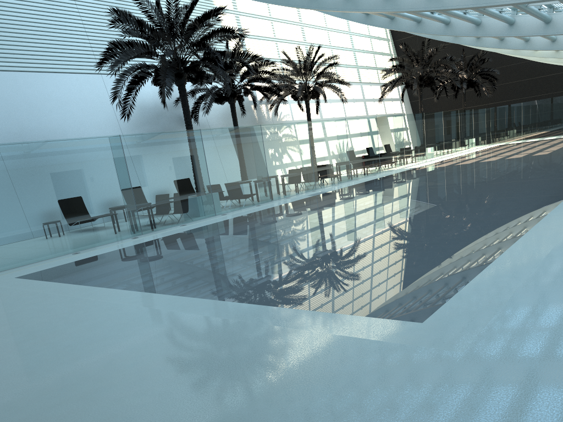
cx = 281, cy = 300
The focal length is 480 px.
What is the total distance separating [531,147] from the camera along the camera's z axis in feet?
88.0

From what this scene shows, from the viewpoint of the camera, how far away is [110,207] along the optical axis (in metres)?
12.4

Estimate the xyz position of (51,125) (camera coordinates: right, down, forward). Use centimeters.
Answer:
(-851, -648, 1773)

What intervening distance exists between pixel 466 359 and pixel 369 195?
1222 cm

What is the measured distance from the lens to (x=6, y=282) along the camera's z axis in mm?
9282

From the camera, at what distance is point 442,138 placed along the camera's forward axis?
29277mm

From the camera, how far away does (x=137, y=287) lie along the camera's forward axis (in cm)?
736

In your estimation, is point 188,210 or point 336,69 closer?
point 188,210

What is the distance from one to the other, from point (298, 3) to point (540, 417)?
11567 millimetres

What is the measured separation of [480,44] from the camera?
19.9m

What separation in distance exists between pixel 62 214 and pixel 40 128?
809 centimetres

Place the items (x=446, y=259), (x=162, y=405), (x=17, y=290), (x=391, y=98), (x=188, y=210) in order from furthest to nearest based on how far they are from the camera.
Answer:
(x=391, y=98) → (x=188, y=210) → (x=17, y=290) → (x=446, y=259) → (x=162, y=405)

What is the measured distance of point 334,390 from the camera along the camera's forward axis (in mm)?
3299

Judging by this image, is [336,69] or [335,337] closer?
[335,337]

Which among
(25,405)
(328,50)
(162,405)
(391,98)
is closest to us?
(162,405)

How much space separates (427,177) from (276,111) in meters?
11.5

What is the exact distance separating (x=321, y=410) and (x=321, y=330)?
1464 mm

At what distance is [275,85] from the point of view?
68.7ft

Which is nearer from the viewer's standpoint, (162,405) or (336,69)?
(162,405)

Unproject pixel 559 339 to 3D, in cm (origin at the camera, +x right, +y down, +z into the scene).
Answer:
(206, 29, 355)

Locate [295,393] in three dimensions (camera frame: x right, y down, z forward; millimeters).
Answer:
(98, 650, 3346)

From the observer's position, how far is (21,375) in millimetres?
4412

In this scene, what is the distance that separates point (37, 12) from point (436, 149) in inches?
843
